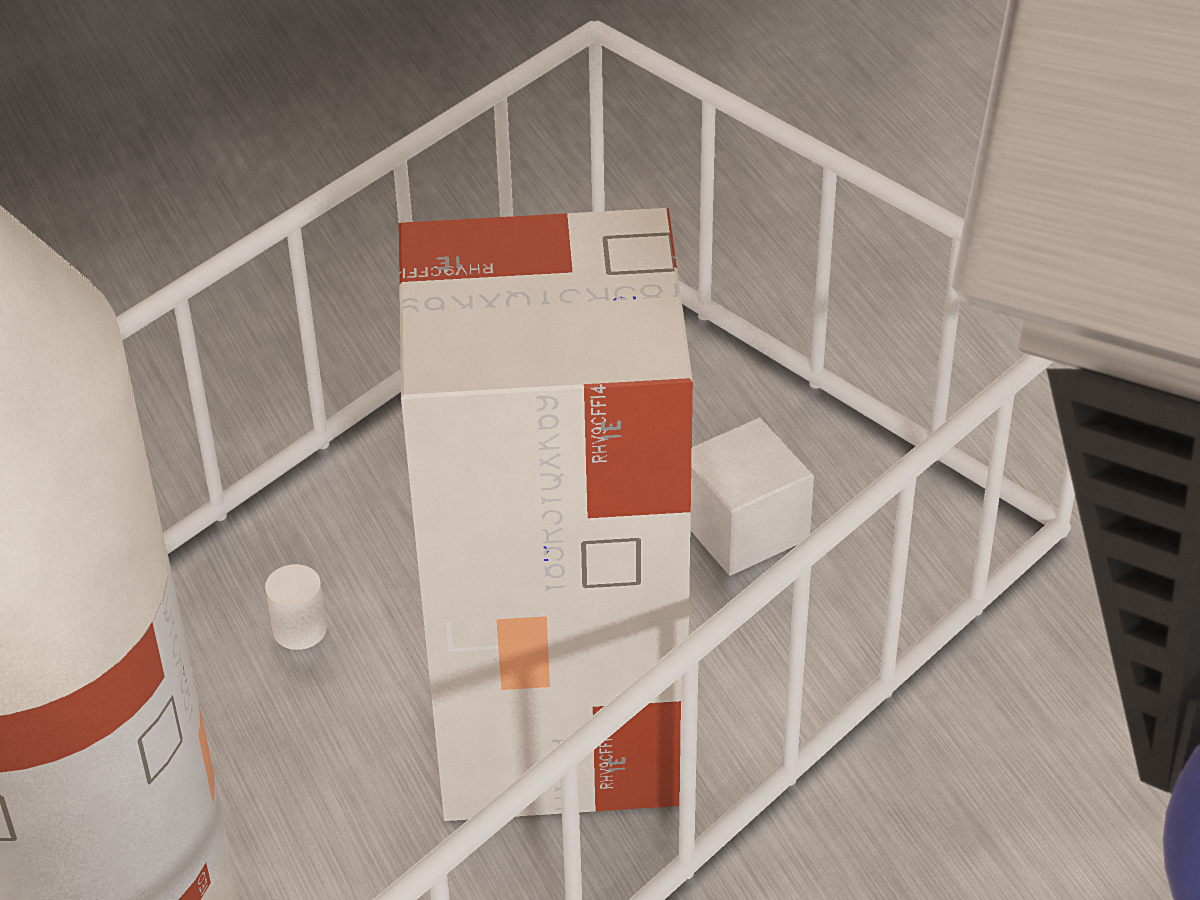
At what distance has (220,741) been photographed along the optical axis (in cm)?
78.3

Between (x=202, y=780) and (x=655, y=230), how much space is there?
0.20m

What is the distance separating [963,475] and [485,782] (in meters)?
0.22

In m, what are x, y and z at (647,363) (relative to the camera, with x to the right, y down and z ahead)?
(0.012, -0.023, 0.634)

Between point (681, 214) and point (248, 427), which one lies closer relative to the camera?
point (248, 427)

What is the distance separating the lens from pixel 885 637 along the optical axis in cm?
77.1

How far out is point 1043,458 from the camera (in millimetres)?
867

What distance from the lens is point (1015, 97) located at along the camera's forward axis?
1.148 feet

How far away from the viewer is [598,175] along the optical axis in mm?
921

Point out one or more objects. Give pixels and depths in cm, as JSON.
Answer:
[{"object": "box", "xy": [548, 493], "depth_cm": 65.6}, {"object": "cube", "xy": [749, 496], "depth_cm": 81.0}]

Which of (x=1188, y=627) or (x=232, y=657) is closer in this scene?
(x=1188, y=627)

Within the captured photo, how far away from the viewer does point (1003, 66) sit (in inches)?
13.89

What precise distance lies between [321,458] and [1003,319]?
264 millimetres

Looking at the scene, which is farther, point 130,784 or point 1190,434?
point 130,784

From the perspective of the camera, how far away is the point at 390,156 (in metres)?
0.82

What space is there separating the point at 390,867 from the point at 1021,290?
44.4 centimetres

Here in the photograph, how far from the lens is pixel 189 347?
79.3 centimetres

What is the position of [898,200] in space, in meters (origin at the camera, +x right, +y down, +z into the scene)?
(0.099, -0.083, 0.803)
